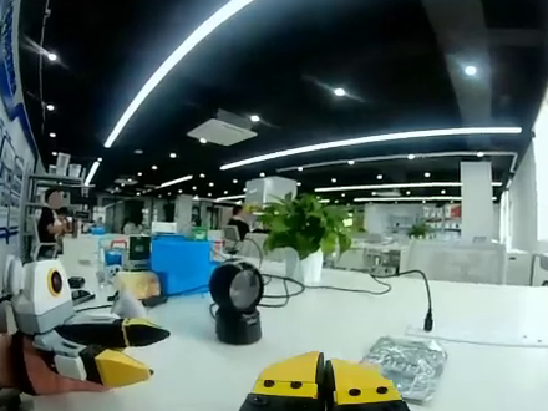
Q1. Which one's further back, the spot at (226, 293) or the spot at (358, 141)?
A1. the spot at (358, 141)

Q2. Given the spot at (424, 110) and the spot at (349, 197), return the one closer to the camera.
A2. the spot at (424, 110)

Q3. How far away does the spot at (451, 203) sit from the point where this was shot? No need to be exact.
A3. around 4.3 m

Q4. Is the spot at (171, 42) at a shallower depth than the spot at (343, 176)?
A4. yes

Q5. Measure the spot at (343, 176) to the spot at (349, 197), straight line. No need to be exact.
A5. around 0.5 m

